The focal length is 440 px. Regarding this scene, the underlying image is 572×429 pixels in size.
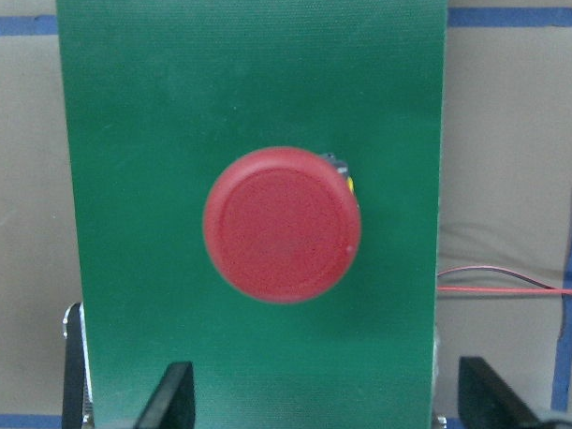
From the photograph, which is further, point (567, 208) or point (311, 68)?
point (567, 208)

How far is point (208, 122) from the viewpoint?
171 mm

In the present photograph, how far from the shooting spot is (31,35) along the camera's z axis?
9.48 inches

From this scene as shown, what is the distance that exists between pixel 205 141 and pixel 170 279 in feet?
0.194

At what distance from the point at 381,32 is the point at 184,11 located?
0.074m

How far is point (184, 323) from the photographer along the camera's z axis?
18.6 centimetres

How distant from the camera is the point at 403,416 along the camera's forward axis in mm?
187

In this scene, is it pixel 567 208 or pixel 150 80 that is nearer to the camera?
pixel 150 80

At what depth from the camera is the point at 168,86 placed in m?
0.169

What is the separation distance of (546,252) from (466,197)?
56 millimetres

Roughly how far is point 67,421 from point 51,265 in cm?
9.3

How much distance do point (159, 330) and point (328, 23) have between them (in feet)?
0.464

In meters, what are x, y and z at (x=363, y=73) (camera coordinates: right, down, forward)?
(0.030, -0.054, 0.165)

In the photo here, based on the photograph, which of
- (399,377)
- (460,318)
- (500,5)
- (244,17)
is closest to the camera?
(244,17)

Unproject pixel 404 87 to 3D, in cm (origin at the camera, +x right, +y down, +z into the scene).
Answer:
(4.5, -4.8, 16.5)

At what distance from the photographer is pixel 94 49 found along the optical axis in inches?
6.61

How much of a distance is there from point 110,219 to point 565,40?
245 millimetres

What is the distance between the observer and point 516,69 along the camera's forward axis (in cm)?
23.1

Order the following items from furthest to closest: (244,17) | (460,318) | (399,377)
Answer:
(460,318), (399,377), (244,17)

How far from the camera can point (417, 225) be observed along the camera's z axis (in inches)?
6.80

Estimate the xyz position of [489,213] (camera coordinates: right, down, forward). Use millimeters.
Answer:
(115, -1, 244)

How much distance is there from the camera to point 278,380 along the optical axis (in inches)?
7.41

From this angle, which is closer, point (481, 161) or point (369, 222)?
point (369, 222)
